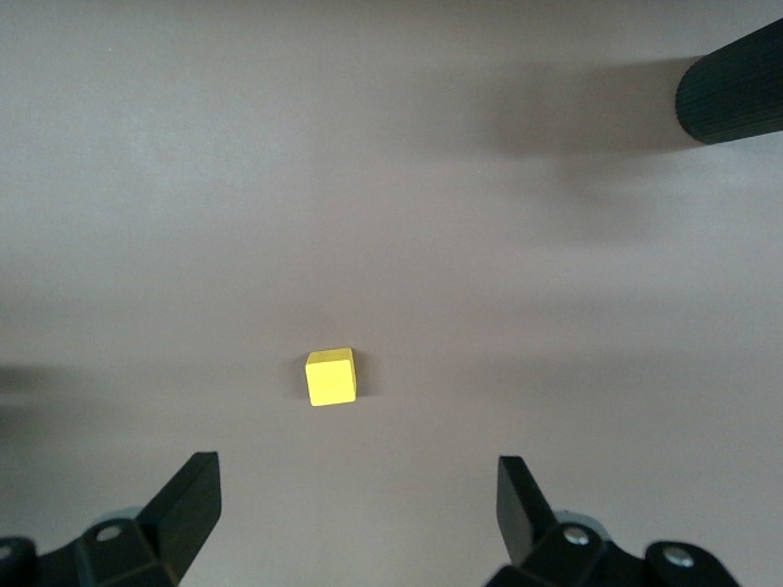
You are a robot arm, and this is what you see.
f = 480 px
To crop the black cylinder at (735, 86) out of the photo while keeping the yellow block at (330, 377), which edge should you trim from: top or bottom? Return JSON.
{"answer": "top"}
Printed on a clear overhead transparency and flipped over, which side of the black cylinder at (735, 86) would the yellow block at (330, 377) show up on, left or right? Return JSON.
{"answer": "right"}
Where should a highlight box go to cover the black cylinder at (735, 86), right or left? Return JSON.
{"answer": "right"}
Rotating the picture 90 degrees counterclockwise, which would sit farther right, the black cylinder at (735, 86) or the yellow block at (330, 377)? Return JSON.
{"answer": "the yellow block"}
